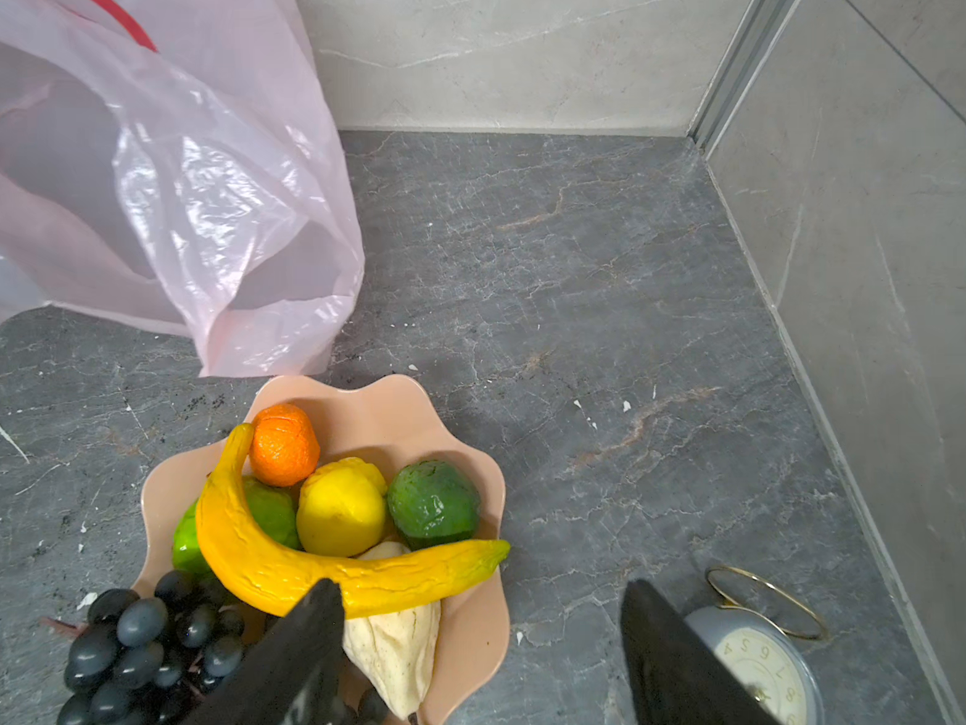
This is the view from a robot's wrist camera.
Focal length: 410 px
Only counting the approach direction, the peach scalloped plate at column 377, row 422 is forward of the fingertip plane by 22.0 cm.
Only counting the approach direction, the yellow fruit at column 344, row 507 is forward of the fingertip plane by 14.5 cm.
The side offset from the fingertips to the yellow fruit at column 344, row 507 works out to 9.1 cm to the left.
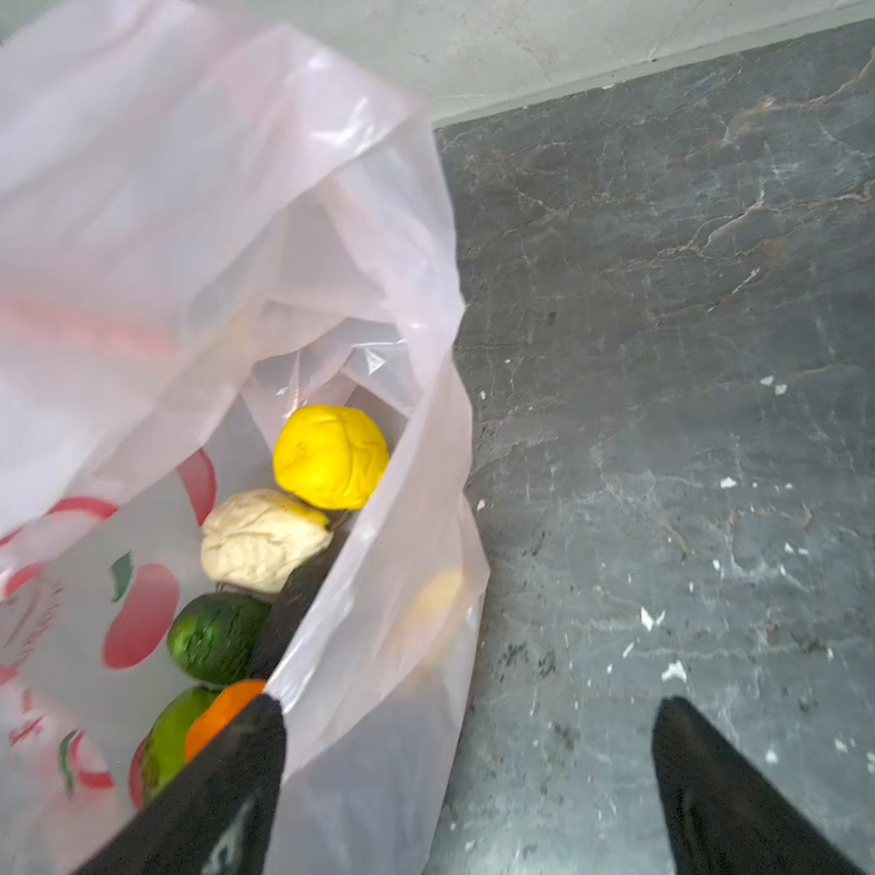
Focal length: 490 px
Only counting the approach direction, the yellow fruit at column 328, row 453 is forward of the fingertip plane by 20.7 cm.
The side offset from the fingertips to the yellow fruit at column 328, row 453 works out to 8.5 cm to the left.
